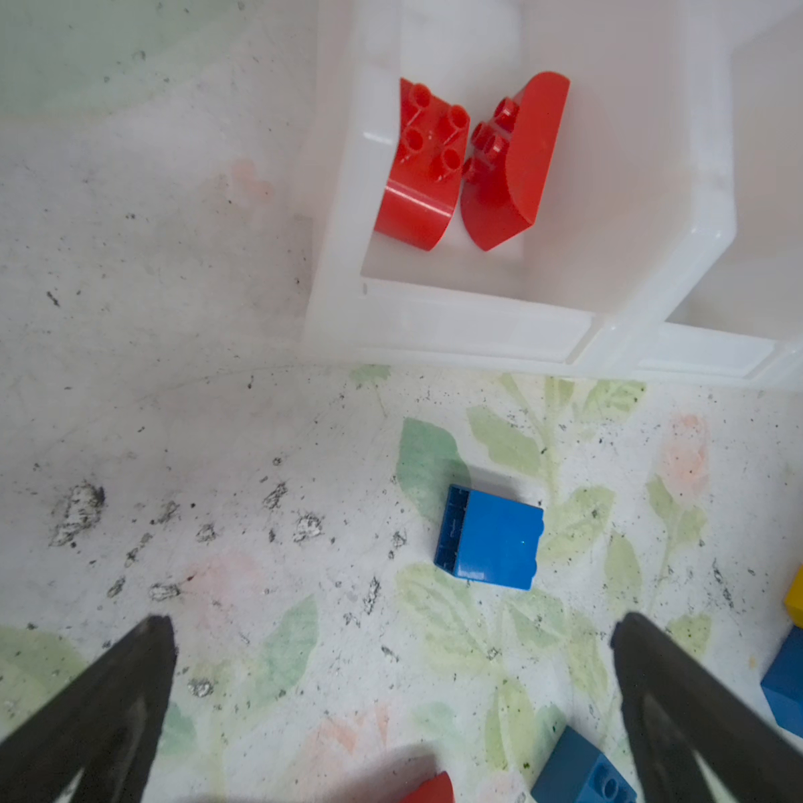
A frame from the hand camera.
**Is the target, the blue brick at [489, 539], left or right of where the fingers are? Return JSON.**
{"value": "right"}

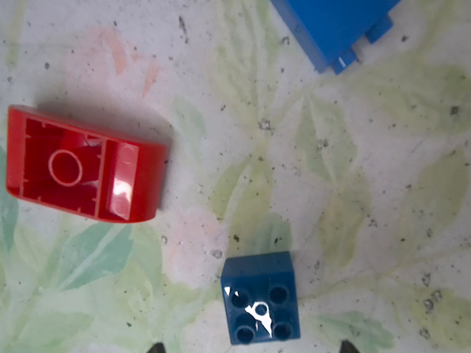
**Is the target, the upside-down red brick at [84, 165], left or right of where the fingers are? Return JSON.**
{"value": "left"}

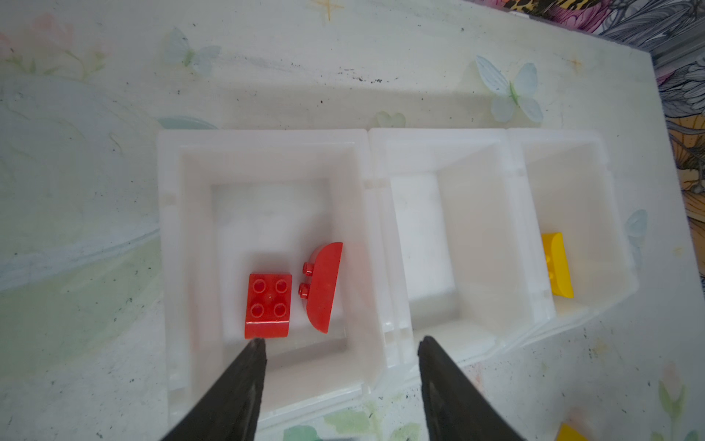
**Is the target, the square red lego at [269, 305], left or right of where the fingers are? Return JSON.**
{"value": "left"}

